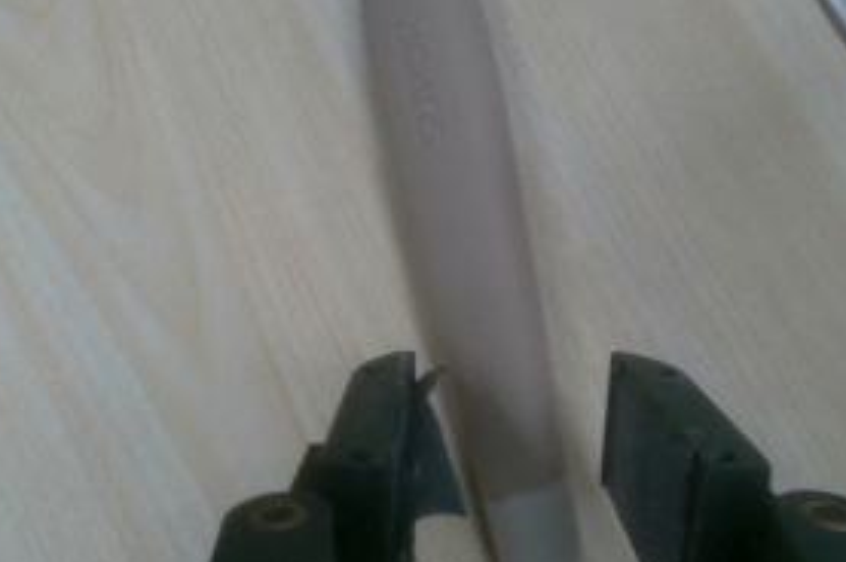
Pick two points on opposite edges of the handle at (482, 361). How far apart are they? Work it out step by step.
True size ≈ 1.9 cm
Opposite edges: (446, 368), (548, 349)
Size in the image = √((548 − 446)² + (368 − 349)²) = 104 px
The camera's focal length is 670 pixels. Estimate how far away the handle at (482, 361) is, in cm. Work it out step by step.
Depth = focal length × true size / size in the image = 670 × 1.9 / 104 = 12.2 cm
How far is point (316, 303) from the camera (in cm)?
12.8
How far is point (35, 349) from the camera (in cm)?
12.7
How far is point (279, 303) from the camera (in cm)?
12.8
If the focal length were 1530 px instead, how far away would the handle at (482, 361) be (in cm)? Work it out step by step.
Depth = focal length × true size / size in the image = 1530 × 1.9 / 104 = 28.0 cm
